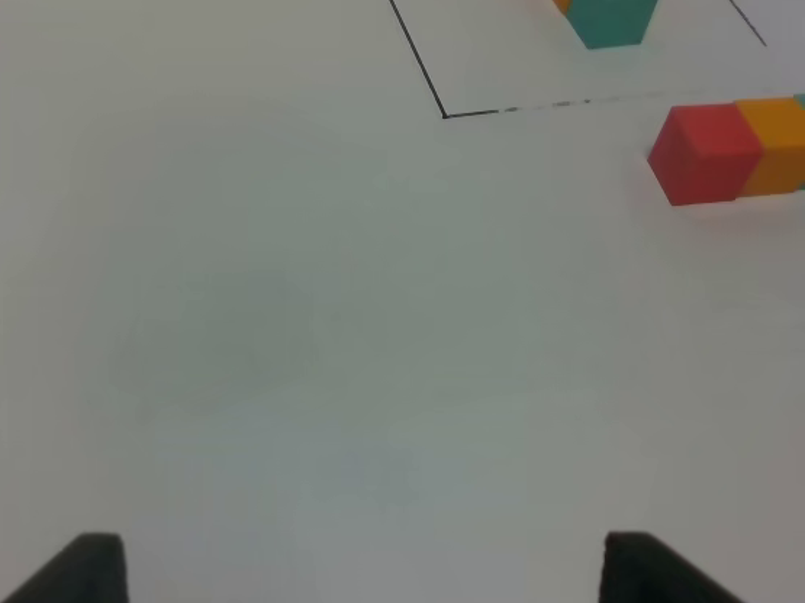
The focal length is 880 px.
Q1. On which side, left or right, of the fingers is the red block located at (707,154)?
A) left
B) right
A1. B

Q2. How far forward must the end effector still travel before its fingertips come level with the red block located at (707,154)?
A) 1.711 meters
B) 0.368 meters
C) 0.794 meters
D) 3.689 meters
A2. B

